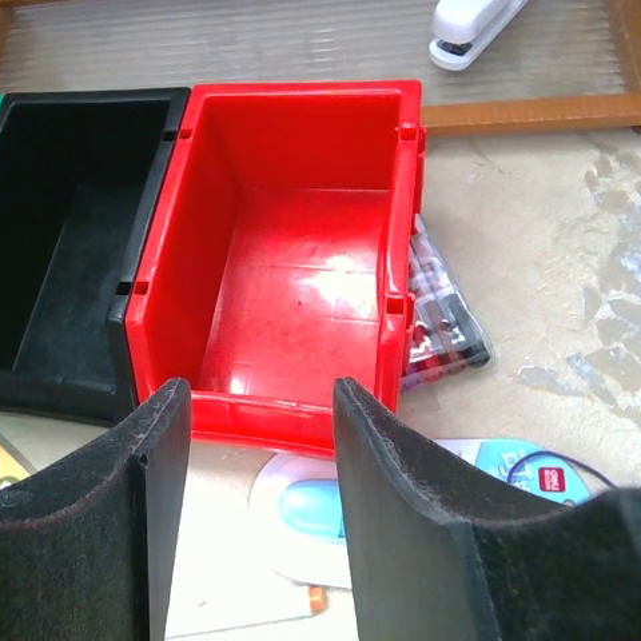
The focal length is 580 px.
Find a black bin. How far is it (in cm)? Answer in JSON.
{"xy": [22, 294], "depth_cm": 35.6}
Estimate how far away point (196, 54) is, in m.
0.45
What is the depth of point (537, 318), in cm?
32.2
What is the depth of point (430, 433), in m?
0.31
